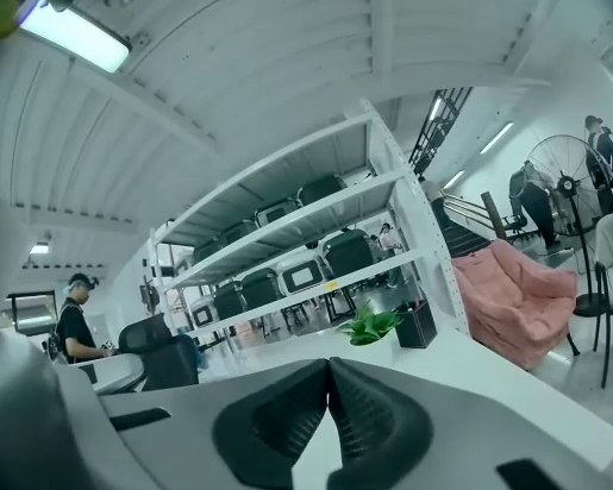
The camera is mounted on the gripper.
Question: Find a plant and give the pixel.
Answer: (373,325)

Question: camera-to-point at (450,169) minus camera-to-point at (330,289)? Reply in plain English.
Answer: The range offset of the point at (450,169) beyond the point at (330,289) is 3.50m.

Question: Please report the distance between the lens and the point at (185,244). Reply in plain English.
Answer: The depth of the point at (185,244) is 1.74m.

